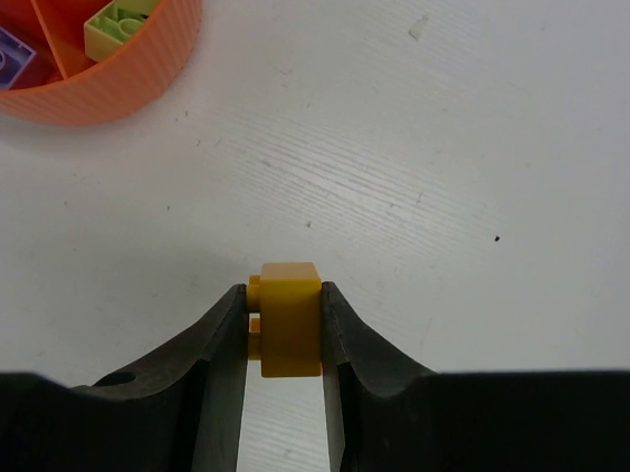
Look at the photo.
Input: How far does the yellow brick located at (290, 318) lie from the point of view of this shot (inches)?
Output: About 5.3 inches
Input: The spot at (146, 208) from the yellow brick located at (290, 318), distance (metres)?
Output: About 0.167 metres
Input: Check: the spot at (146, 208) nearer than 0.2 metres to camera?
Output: No
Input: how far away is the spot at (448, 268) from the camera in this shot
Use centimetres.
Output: About 29.6 centimetres
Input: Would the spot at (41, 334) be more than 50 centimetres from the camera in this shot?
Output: No
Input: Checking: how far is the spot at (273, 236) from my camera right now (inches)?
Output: About 10.9 inches
